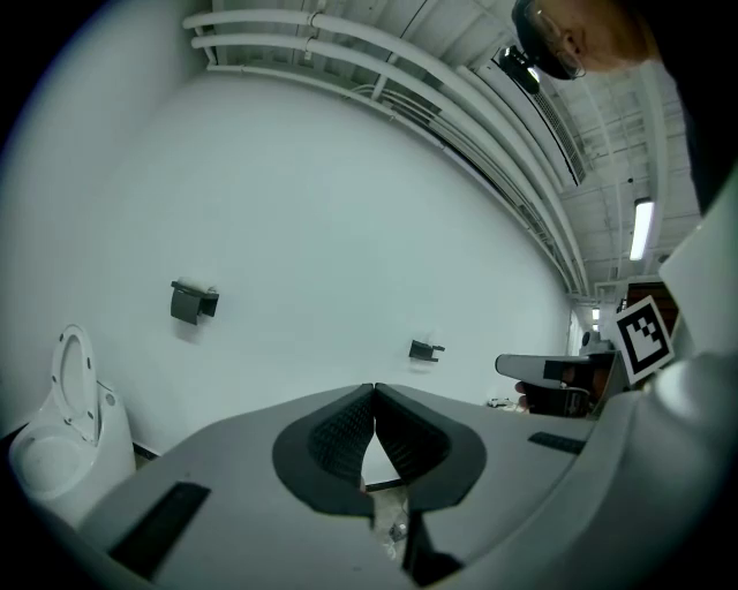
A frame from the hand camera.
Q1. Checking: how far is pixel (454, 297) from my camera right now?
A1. 1.1 m

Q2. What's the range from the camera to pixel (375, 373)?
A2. 0.8 m

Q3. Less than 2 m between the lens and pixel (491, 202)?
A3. Yes

